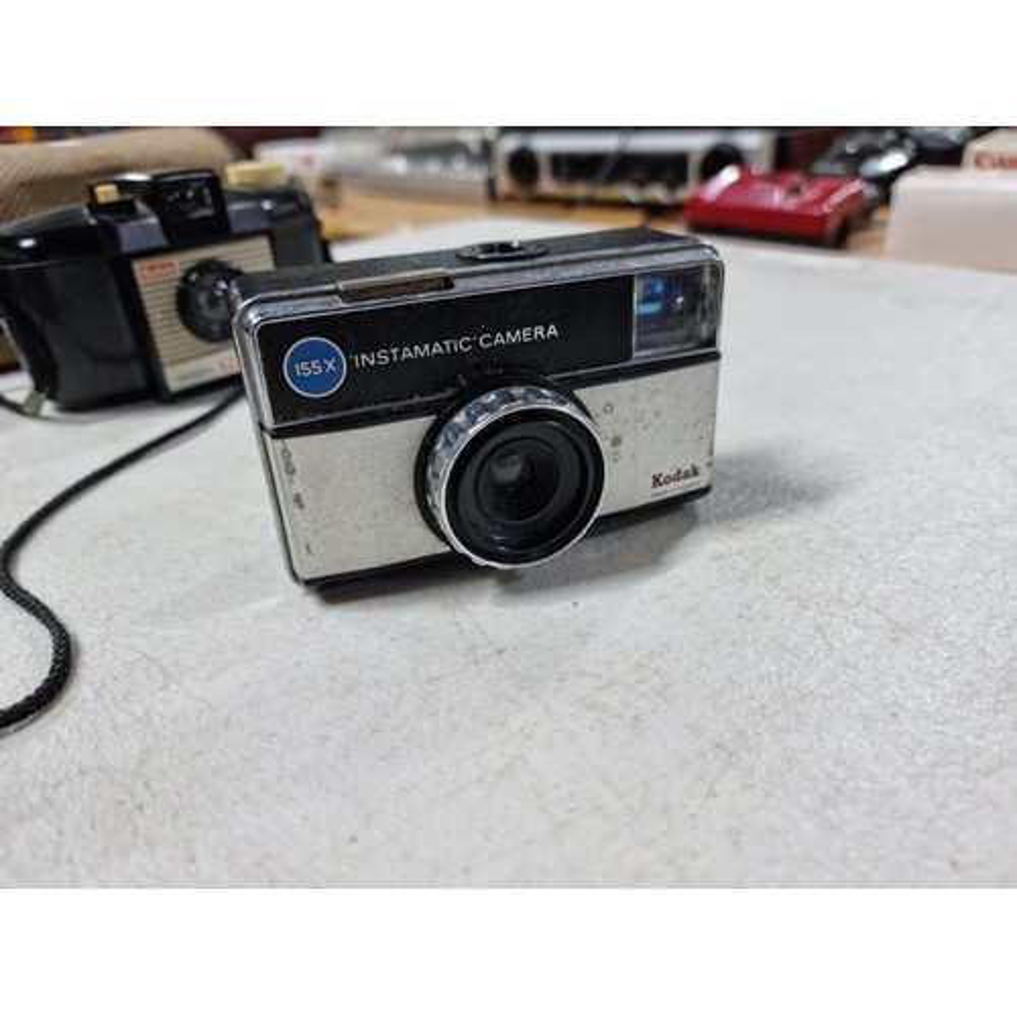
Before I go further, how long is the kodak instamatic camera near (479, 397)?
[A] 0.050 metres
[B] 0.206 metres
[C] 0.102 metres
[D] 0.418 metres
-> C
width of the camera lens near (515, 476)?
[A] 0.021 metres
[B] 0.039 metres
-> B
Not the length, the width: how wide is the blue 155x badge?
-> 0.013 metres
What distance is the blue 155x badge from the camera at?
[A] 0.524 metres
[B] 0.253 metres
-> B
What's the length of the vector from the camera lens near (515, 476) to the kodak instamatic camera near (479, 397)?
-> 0.028 metres
